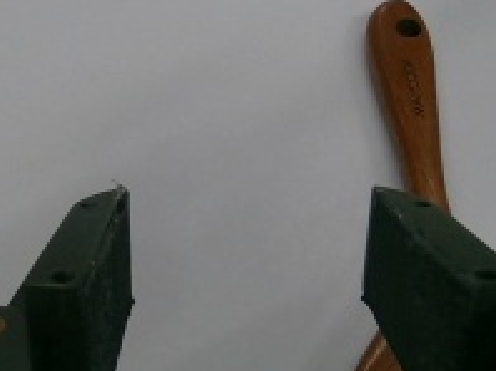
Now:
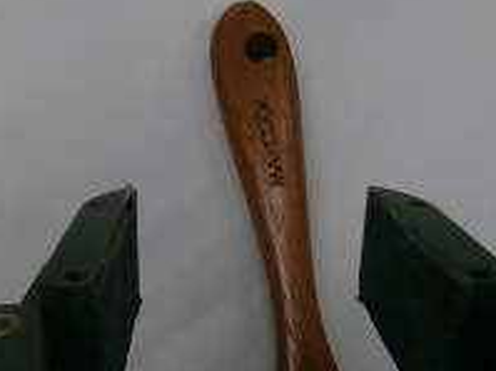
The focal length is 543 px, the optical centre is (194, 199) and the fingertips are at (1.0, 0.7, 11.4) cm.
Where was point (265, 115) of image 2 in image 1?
[410, 70]
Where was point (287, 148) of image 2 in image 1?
[427, 92]
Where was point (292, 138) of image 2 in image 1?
[431, 87]
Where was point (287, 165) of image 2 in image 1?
[427, 103]
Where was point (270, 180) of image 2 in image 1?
[414, 111]
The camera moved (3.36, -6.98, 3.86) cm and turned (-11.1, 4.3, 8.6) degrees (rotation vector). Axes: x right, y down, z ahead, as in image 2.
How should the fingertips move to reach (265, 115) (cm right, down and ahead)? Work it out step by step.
In image 1: (410, 70)
Lens distortion: small
Corrected for the turn = (410, 70) rotated by (11.1, -4.3, -8.6) degrees = (347, -73)
Shift in y = -73 - 115 = -188 px
Pixels from centre = -73 - 199 = -272 px
Depth = (focal length · move down - pixels from centre · move ahead) / shift = (543 · (-6.98) - (-272) · 3.86) / (-188) = (-3790.14 - (-1049.92)) / (-188) = -2740.22 / (-188) = 14.6 cm
Right of the camera = (x - centre x) · depth / focal length = (265 - 194) · 14.6 / 543 = 1.9 cm
Down from the camera = (y - centre y) · depth / focal length = (115 - 199) · 14.6 / 543 = -2.3 cm
Offset = (right, down, depth) - fingertips = (1.9, -2.3, 14.6) - (1.0, 0.7, 11.4) = (0.9, -3.0, 3.2) cm
Would the fingertips close on that exact spot? no
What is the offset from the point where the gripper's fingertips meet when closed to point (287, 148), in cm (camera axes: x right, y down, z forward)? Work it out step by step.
In image 1: (427, 92)
Lens distortion: small
Corrected for the turn = (427, 92) rotated by (11.1, -4.3, -8.6) degrees = (366, -51)
Shift in y = -51 - 148 = -199 px
Pixels from centre = -51 - 199 = -250 px
Depth = (focal length · move down - pixels from centre · move ahead) / shift = (543 · (-6.98) - (-250) · 3.86) / (-199) = (-3790.14 - (-965)) / (-199) = -2825.14 / (-199) = 14.2 cm
Right of the camera = (x - centre x) · depth / focal length = (287 - 194) · 14.2 / 543 = 2.4 cm
Down from the camera = (y - centre y) · depth / focal length = (148 - 199) · 14.2 / 543 = -1.3 cm
Offset = (right, down, depth) - fingertips = (2.4, -1.3, 14.2) - (1.0, 0.7, 11.4) = (1.4, -2.0, 2.8) cm
Would the fingertips close on that exact spot? no
